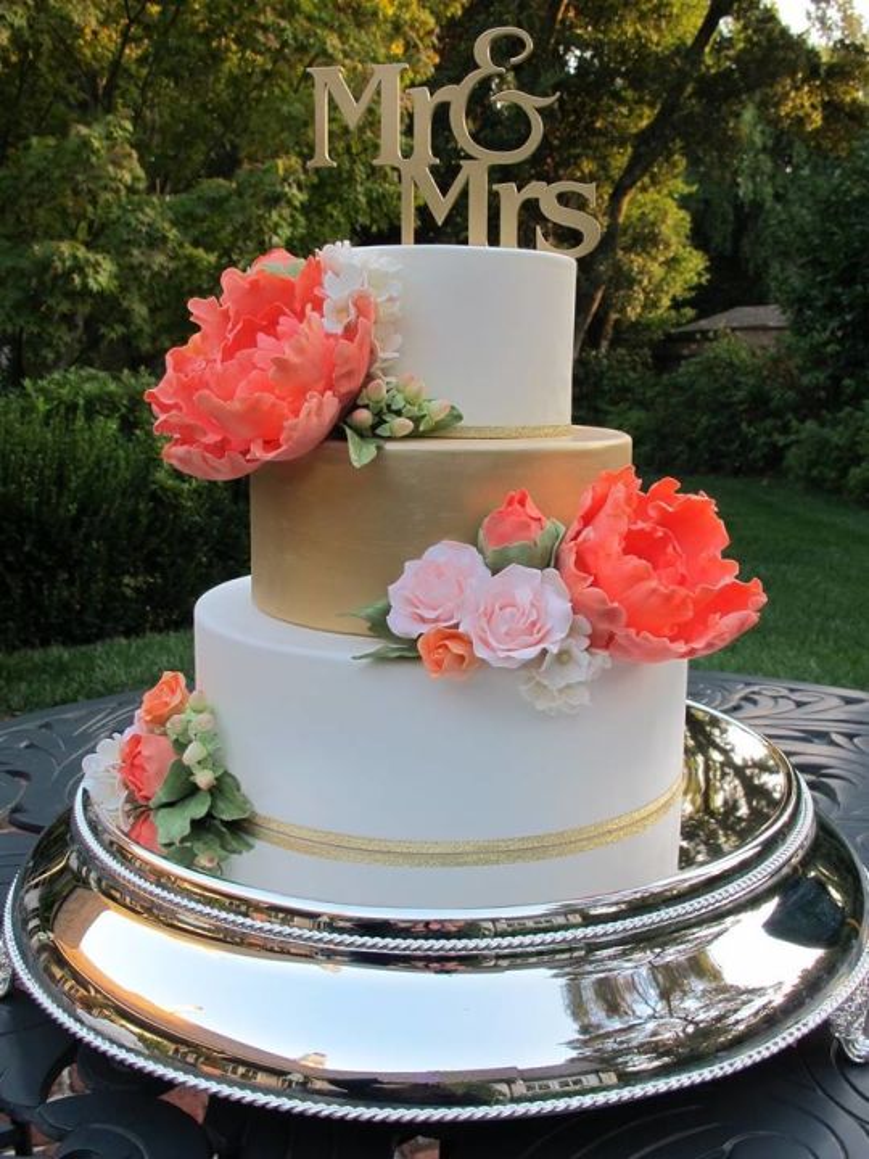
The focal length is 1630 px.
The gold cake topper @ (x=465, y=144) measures 18.4 cm across.
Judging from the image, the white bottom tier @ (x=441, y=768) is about 25.9 cm long.
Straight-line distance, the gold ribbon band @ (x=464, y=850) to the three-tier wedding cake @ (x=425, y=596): 13.3 cm.
